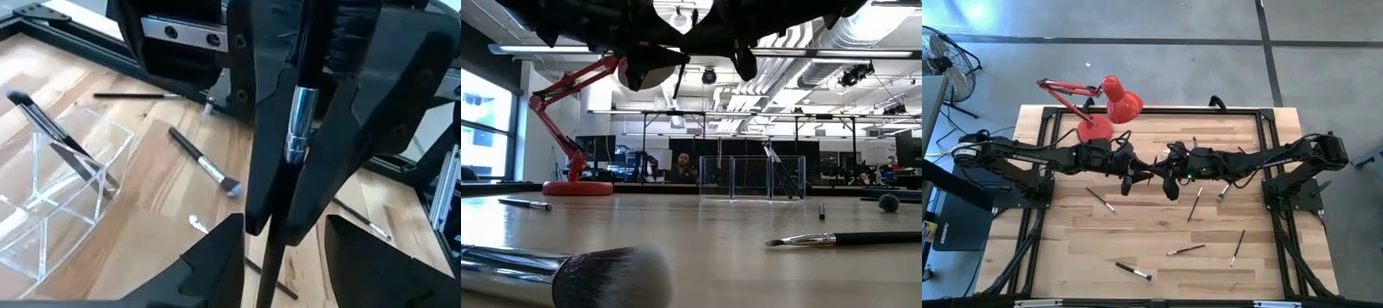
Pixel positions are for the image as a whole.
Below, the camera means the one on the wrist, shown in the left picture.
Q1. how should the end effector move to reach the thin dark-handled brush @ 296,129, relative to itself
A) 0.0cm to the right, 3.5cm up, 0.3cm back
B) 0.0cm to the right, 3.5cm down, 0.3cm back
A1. A)

